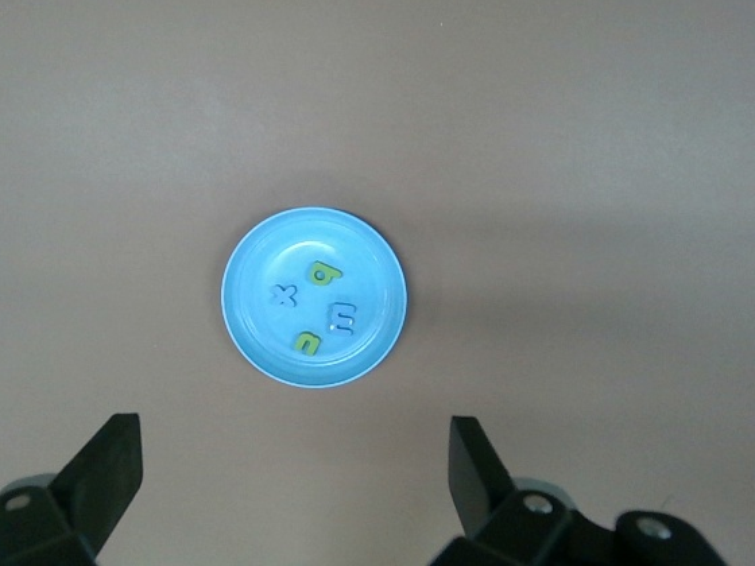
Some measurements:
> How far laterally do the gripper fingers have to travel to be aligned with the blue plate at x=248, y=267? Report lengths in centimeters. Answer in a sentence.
The side-to-side move that centers the gripper on the blue plate at x=248, y=267 is 7.7 centimeters left.
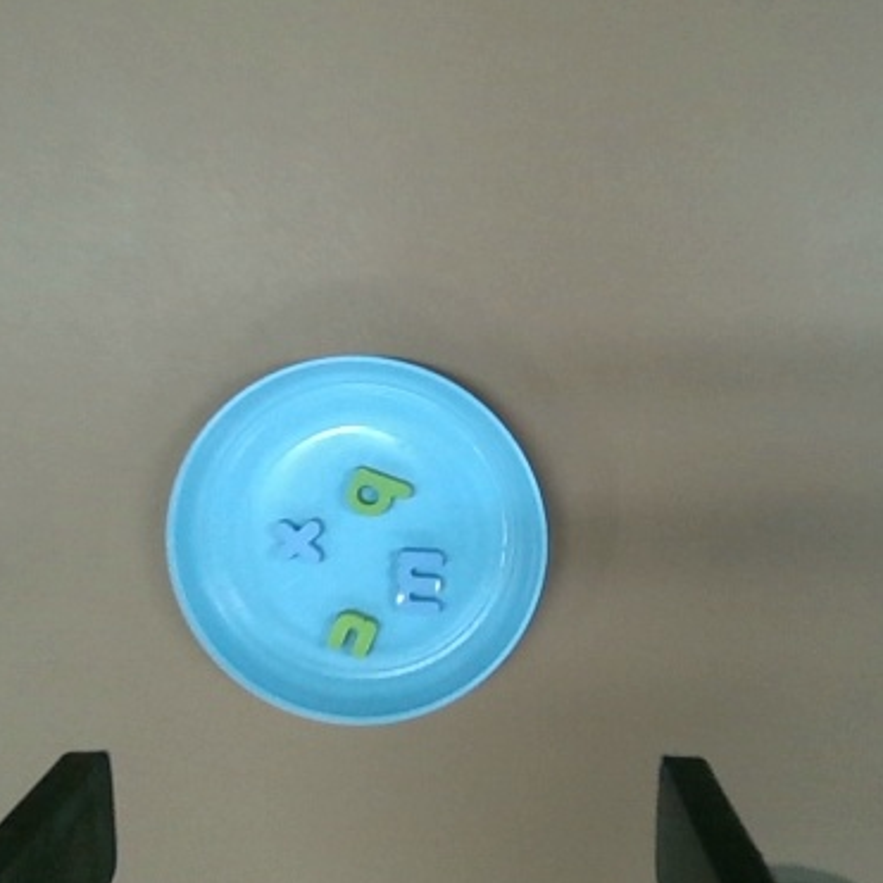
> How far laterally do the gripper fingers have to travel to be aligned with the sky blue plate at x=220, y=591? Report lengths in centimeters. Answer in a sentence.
The side-to-side move that centers the gripper on the sky blue plate at x=220, y=591 is 11.2 centimeters left.
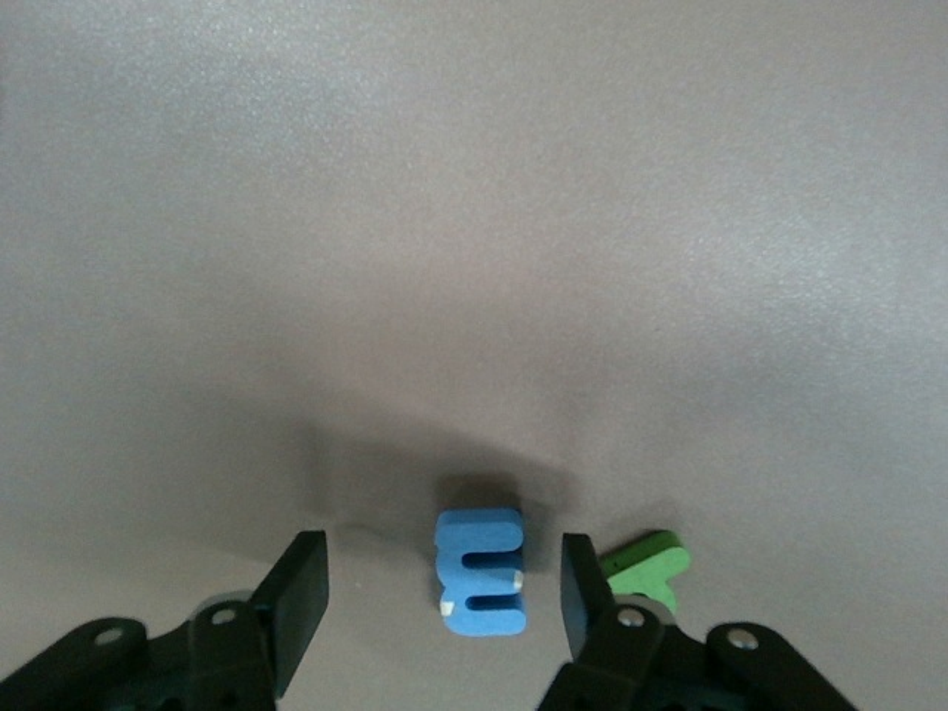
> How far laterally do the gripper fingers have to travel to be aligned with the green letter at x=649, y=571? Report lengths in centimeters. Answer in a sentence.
The side-to-side move that centers the gripper on the green letter at x=649, y=571 is 5.7 centimeters right.
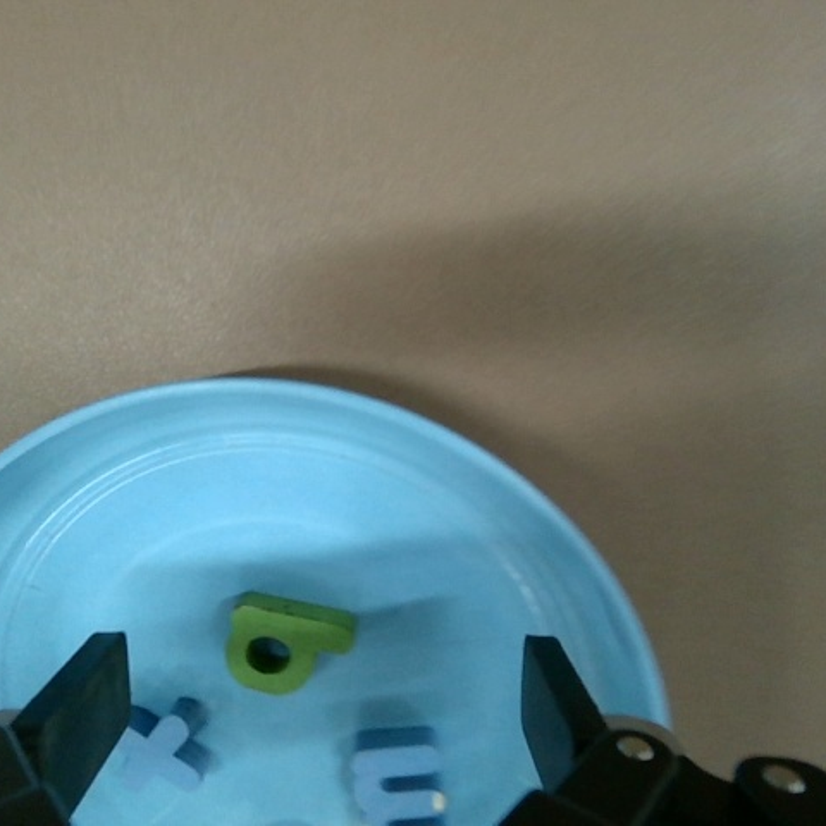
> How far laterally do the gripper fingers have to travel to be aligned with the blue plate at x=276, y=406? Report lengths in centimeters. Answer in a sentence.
The side-to-side move that centers the gripper on the blue plate at x=276, y=406 is 1.1 centimeters left.
